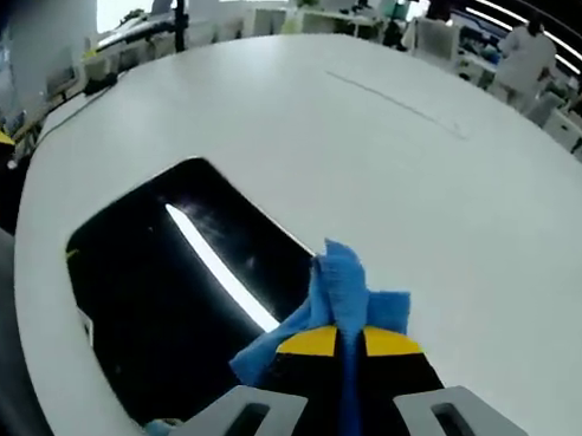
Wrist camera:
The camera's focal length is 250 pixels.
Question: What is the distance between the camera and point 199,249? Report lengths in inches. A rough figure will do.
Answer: approximately 6 inches

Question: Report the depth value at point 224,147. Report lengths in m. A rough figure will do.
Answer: approximately 0.24 metres

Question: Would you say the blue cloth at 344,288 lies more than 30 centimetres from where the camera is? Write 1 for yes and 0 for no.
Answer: 0

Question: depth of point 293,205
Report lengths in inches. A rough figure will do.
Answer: approximately 8 inches

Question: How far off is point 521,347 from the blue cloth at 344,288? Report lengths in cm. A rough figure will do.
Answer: approximately 16 centimetres

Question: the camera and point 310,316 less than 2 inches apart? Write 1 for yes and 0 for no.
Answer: 0

